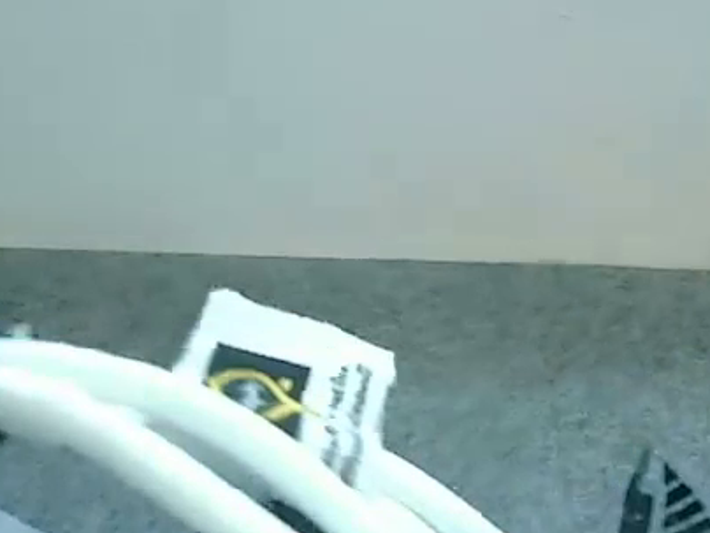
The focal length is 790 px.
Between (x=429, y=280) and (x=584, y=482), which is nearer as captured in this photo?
(x=584, y=482)

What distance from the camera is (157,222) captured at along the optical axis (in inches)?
19.82

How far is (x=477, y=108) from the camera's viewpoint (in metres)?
0.453

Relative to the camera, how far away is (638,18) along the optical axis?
0.420 metres

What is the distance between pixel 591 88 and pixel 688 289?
141 millimetres

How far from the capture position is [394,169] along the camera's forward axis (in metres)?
0.476

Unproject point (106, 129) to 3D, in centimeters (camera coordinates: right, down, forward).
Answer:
(-14.1, -7.7, 47.2)

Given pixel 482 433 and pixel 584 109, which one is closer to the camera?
pixel 482 433

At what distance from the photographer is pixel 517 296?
0.475 meters

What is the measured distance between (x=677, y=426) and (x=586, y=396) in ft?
0.155

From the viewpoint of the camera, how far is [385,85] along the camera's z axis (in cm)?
44.9

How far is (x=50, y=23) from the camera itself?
442 millimetres

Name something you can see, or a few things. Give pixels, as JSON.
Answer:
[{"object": "paper tag", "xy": [296, 382]}]

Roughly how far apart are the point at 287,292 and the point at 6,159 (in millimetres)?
180

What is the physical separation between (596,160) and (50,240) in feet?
1.115

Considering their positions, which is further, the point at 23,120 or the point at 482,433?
the point at 23,120

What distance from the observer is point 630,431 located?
383mm

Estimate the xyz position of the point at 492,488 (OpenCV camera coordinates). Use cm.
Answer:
(6.3, 10.2, 35.6)
